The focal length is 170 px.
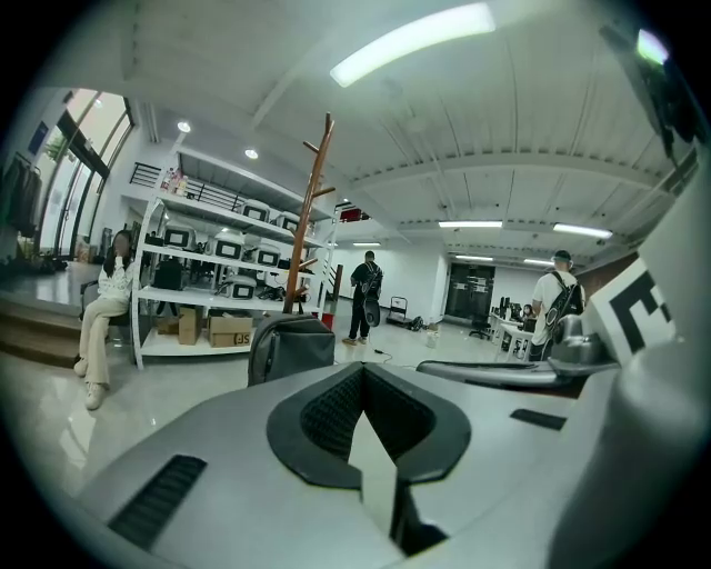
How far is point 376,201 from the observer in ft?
11.164

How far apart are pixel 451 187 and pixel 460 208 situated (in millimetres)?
737

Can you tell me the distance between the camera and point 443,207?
9.691 feet

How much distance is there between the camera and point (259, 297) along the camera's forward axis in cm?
179.7

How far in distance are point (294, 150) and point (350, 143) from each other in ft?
2.643

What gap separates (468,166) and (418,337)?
3322mm

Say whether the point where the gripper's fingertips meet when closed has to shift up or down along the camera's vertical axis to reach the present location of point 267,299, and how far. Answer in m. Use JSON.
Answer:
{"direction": "down", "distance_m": 0.144}

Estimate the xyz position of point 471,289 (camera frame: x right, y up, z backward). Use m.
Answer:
(3.870, -0.232, -5.141)

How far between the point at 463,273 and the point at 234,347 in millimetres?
6379

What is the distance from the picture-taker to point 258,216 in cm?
145.9

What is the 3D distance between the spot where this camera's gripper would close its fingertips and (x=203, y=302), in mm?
1620

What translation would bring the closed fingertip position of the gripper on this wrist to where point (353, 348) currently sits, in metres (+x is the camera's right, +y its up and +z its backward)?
(-0.087, -0.956, -2.362)

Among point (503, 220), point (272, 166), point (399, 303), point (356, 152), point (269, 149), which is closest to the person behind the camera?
point (269, 149)

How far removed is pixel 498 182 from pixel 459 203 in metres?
0.914

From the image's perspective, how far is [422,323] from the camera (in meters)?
4.303

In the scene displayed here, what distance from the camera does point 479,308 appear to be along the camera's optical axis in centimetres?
492.0

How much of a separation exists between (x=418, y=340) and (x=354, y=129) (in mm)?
3777

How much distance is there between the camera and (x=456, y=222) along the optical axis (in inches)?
106.68

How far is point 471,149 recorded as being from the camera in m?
1.455

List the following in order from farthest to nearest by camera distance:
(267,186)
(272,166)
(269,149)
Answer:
(272,166), (269,149), (267,186)

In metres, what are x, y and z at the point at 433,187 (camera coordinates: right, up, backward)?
(1.250, 1.600, -2.449)

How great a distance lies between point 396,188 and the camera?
2761 mm

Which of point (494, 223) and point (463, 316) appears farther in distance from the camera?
point (463, 316)

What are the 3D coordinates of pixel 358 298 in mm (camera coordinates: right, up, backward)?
(-11, -249, -2652)

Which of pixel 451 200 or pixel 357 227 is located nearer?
pixel 451 200

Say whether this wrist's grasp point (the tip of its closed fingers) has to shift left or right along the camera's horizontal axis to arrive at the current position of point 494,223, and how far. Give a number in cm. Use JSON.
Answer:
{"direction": "right", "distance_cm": 231.0}
